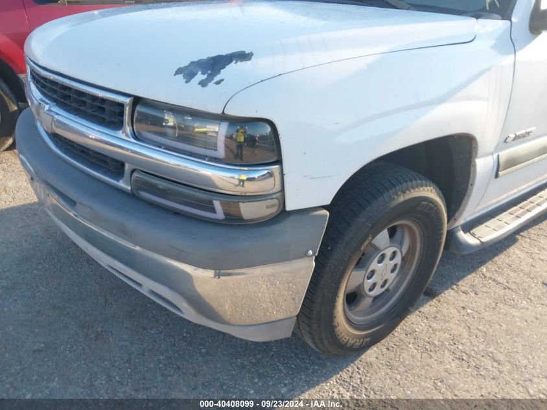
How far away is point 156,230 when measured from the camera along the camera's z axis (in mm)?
1797

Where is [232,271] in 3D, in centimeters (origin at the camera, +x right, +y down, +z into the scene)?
(-14, 23, 176)

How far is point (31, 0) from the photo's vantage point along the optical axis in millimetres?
4712

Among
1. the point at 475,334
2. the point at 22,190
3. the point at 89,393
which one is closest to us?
the point at 89,393

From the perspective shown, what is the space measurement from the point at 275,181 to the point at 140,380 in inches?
47.9

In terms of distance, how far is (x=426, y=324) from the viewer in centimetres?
273

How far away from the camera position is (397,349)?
257 cm

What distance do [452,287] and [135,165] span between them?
2.09 m

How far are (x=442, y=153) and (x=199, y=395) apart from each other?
1606 mm

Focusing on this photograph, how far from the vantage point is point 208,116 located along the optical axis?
1.72 m

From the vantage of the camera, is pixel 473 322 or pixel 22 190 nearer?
pixel 473 322

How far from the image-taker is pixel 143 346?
2508mm

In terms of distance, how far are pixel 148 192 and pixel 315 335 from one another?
0.93m

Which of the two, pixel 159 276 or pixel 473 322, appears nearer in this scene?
pixel 159 276

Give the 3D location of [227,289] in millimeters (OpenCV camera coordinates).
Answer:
(-162, 301, 1792)

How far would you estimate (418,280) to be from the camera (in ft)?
8.45

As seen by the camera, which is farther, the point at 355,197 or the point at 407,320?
the point at 407,320

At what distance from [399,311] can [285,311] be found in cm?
85

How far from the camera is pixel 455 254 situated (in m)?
3.41

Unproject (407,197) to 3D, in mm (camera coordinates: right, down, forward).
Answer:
(566, -30, 2134)

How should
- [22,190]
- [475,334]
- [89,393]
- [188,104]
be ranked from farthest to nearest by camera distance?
[22,190] > [475,334] > [89,393] > [188,104]

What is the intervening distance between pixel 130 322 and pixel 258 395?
829 millimetres

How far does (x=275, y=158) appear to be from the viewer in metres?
1.73
